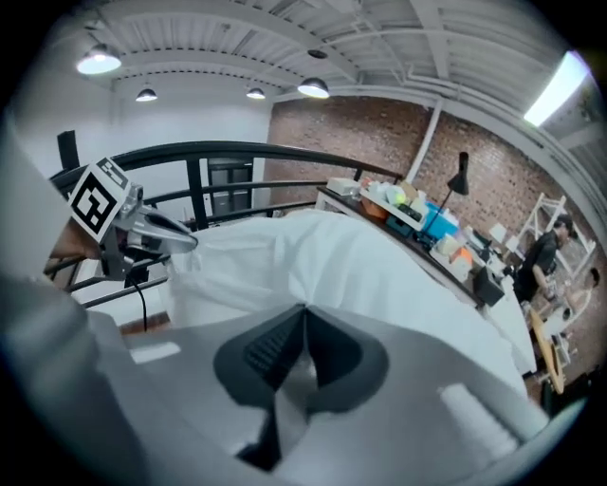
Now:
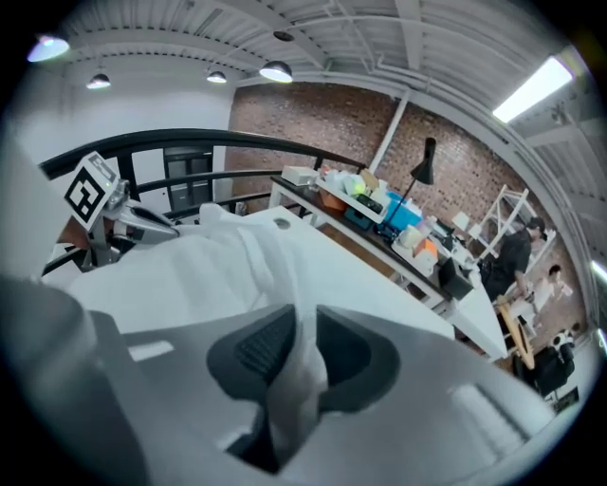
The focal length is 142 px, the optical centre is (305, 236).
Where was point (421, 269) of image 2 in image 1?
[456, 274]
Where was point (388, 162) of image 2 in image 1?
[425, 173]
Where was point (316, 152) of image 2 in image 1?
[356, 164]
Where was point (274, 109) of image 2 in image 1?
[311, 123]
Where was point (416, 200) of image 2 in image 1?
[454, 211]
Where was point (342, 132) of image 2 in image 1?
[378, 143]
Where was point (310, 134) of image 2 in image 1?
[347, 146]
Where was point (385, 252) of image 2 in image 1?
[424, 257]
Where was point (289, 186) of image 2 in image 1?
[334, 196]
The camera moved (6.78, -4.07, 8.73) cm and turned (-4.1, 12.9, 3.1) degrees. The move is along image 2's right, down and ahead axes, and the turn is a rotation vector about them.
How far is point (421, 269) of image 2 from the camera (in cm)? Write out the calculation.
In image 1: (456, 274)
Lens distortion: too large to triangulate
Estimated depth ≈ 51.9 cm
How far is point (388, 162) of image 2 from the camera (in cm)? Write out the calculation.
In image 1: (425, 173)
Lens distortion: too large to triangulate
Estimated depth ≈ 212.8 cm
